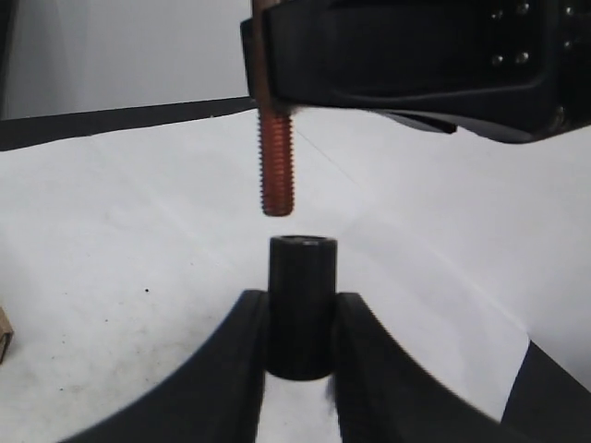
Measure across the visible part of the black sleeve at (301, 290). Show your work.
True size ≈ 3.4 cm
Edge pixels: (298, 380), (304, 236)
Apparent size = √((304 - 298)² + (380 - 236)²) = 144 px
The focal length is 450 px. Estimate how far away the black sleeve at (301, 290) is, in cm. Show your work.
Distance from the camera = focal length × true size / apparent size = 450 × 3.4 / 144 = 10.6 cm
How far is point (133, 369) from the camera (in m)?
0.382
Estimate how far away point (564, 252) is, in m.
0.670
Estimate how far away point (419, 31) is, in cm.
11.5
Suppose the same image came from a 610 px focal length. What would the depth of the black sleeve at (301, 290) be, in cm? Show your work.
Distance from the camera = focal length × true size / apparent size = 610 × 3.4 / 144 = 14.4 cm
